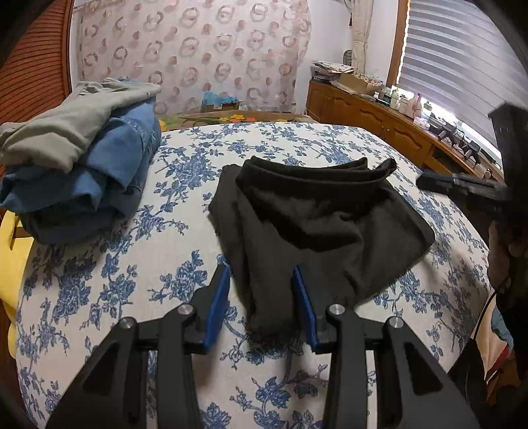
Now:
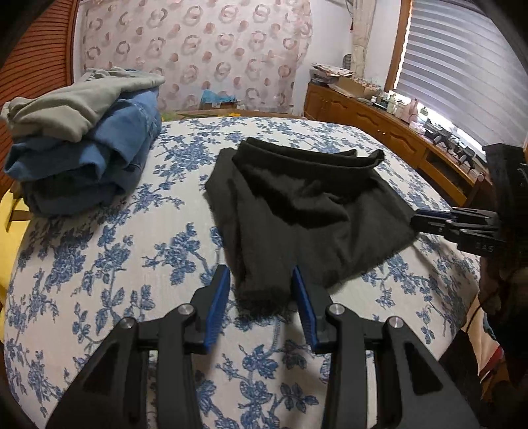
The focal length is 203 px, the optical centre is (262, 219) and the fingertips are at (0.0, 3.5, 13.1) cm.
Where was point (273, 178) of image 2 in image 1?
[280, 201]
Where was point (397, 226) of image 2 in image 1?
[408, 239]
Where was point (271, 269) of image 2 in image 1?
[280, 301]
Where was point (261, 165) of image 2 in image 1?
[267, 187]
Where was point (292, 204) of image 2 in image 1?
[302, 228]
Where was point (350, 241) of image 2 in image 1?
[362, 262]
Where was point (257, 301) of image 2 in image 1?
[268, 334]
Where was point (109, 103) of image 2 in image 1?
[99, 124]
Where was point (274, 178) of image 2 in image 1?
[281, 201]
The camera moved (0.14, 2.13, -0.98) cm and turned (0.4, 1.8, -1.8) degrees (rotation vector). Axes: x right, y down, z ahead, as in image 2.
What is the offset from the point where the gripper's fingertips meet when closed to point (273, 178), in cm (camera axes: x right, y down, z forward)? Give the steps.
In image 1: (280, 201)
Lens distortion: small
Without the rotation = (280, 201) rotated by (-0.4, -1.8, 1.8) degrees = (274, 203)
Parallax in y = 203 - 178 = 25 px
Pixels from centre = 203 - 219 = -16 px
Depth = (focal length · move down - pixels from centre · move ahead) / parallax = (203 · 2.13 - (-16) · (-0.98)) / 25 = (432.39 - 15.68) / 25 = 416.71 / 25 = 16.7 cm
Right of the camera = (x - centre x) · depth / focal length = (273 - 262) · 16.7 / 203 = 0.9 cm
Down from the camera = (y - centre y) · depth / focal length = (178 - 219) · 16.7 / 203 = -3.4 cm
From the fingertips = (right, down, depth) - fingertips = (0.9, -3.4, 16.7) - (0.0, 3.5, 13.1) = (0.9, -6.9, 3.6) cm
Between the fingers? no
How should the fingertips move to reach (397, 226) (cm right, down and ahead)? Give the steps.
In image 1: (408, 239)
Lens distortion: too large to triangulate
Estimated depth ≈ 18.1 cm
Right of the camera ≈ 14.3 cm
Down from the camera ≈ 0.7 cm
From the fingertips = (right, down, depth) - fingertips = (14.3, 0.7, 18.1) - (0.0, 3.5, 13.1) = (14.3, -2.8, 5.0) cm
Between the fingers? no
